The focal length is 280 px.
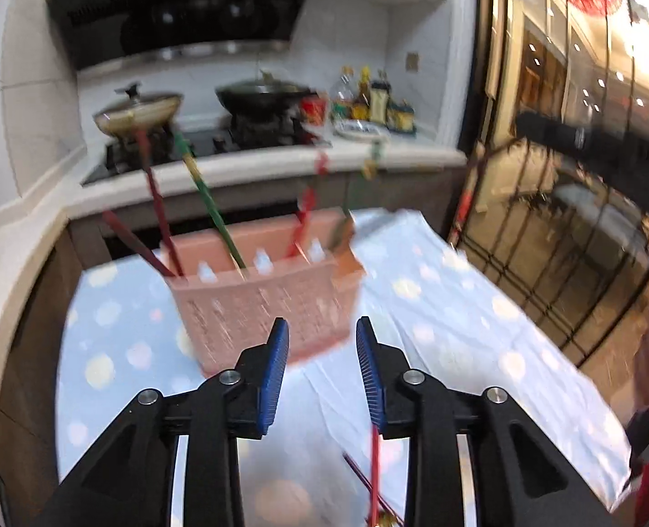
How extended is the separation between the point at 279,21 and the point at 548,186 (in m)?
4.067

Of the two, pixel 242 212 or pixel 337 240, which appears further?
pixel 242 212

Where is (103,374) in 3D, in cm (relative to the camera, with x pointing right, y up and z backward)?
(-26.6, -13.9, -24.0)

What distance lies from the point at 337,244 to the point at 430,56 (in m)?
1.122

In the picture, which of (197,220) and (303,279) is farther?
(197,220)

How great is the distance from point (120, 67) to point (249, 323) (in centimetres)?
113.8

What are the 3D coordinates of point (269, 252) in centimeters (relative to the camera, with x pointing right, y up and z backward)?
(-5.4, 1.1, -27.6)

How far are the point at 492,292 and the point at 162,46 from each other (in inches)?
49.30

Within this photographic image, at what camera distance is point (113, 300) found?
1.086ft

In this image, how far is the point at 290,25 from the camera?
0.782 metres

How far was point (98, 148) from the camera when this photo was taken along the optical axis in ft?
2.679

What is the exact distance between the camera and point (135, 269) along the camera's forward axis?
0.381 meters

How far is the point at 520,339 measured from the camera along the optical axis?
13.46 inches

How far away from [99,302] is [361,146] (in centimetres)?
80.7

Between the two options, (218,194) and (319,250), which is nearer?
(319,250)

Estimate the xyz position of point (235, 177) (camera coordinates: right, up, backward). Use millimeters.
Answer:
(-217, 207, -634)

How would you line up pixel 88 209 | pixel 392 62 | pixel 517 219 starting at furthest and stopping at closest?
1. pixel 517 219
2. pixel 392 62
3. pixel 88 209

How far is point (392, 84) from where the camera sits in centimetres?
115.2

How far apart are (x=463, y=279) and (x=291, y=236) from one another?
330 millimetres

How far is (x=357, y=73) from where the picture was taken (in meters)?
1.064

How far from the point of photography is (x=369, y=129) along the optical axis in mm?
938

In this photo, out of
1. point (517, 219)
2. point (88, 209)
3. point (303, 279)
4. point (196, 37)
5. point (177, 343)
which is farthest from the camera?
point (517, 219)

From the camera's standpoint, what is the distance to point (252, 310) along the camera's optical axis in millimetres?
226
